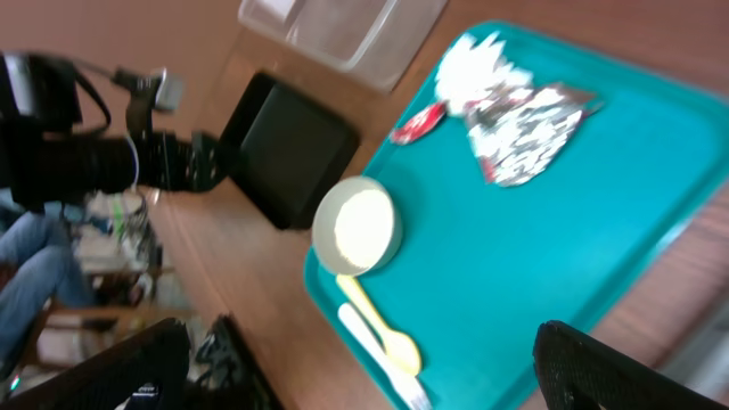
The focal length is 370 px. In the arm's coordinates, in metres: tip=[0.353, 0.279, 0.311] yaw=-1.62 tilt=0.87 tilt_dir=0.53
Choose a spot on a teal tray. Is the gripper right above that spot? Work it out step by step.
Teal tray: at (525, 255)
Where the gripper would land: (544, 314)
Gap right in the picture ~ -0.011 m
Gap up in the picture ~ 0.057 m
Picture right, in the arm's axes = (cos(yaw), sin(yaw)) = (cos(-1.62), sin(-1.62)) = (-0.049, -0.999)
Picture up, in the arm's axes = (-sin(yaw), cos(yaw)) = (0.999, -0.049)
Move = gap right * picture right + gap up * picture up = -0.011 * (-0.049, -0.999) + 0.057 * (0.999, -0.049) = (0.057, 0.008) m
Goal = tip + move = (0.353, 0.279) + (0.057, 0.008) = (0.410, 0.287) m
Distance to move = sqrt(0.057**2 + 0.008**2) = 0.058 m
Lined up (within 0.02 m)? 0.058 >= 0.02, so no
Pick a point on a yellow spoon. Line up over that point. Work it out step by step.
Yellow spoon: at (401, 349)
Where the gripper would land: (544, 314)
Gap right in the picture ~ -0.151 m
Gap up in the picture ~ -0.040 m
Picture right, in the arm's axes = (cos(yaw), sin(yaw)) = (cos(-1.62), sin(-1.62)) = (-0.049, -0.999)
Picture up, in the arm's axes = (-sin(yaw), cos(yaw)) = (0.999, -0.049)
Move = gap right * picture right + gap up * picture up = -0.151 * (-0.049, -0.999) + (-0.040) * (0.999, -0.049) = (-0.033, 0.153) m
Goal = tip + move = (0.353, 0.279) + (-0.033, 0.153) = (0.320, 0.432) m
Distance to move = sqrt((-0.033)**2 + 0.153**2) = 0.157 m
Lined up to begin with (within 0.02 m)? 0.157 >= 0.02, so no
